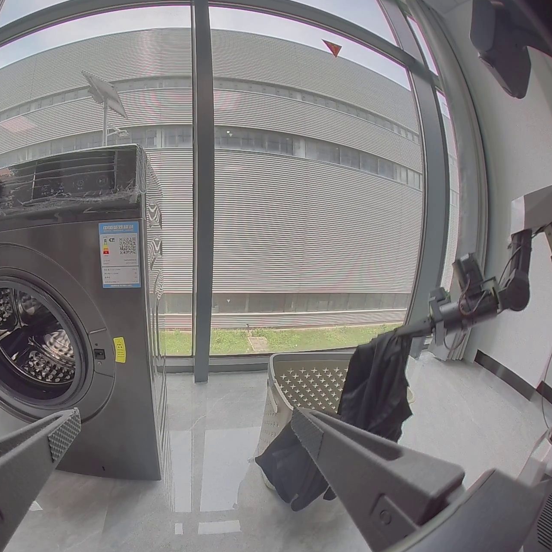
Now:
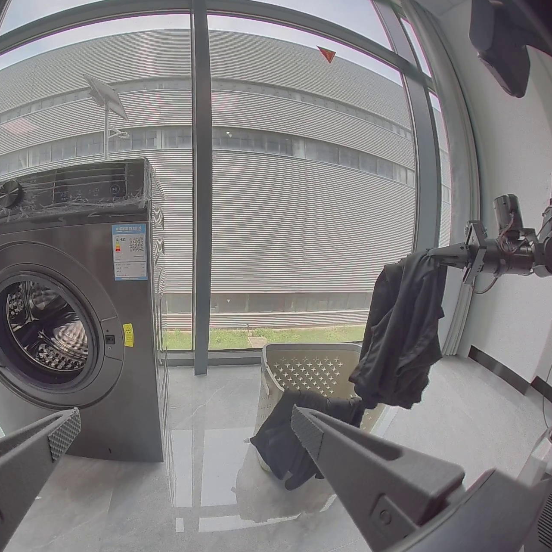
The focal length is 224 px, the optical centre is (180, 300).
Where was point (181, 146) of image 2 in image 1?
[181, 145]
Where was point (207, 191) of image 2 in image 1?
[208, 190]
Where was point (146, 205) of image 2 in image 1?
[139, 199]
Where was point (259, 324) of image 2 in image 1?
[259, 324]
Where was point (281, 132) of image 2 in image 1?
[282, 132]
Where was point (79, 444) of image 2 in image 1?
[72, 458]
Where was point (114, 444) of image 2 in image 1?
[108, 461]
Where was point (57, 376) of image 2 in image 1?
[46, 390]
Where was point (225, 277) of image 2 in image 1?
[226, 277]
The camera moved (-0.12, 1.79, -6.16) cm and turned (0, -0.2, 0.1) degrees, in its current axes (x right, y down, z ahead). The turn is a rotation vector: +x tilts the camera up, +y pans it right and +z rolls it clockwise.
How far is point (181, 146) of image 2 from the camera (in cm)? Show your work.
In image 1: (181, 145)
Lens distortion: too large to triangulate
Depth ≈ 90.6 cm
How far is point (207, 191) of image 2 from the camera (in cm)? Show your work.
In image 1: (208, 190)
Lens distortion: too large to triangulate
Depth ≈ 85.6 cm
